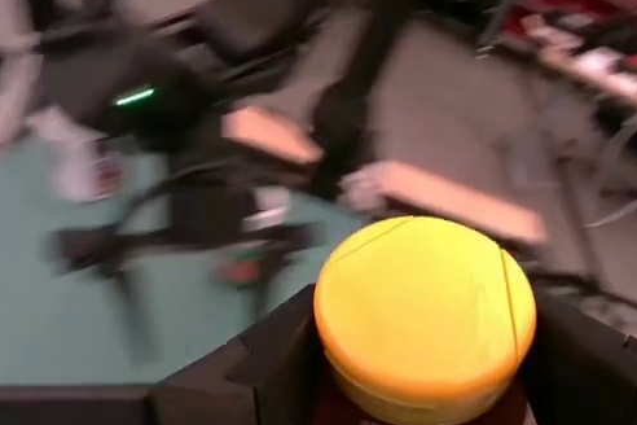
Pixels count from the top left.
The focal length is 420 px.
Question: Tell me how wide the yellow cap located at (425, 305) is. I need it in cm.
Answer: My estimate is 4 cm.

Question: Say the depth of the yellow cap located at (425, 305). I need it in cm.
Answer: Its depth is about 8 cm.

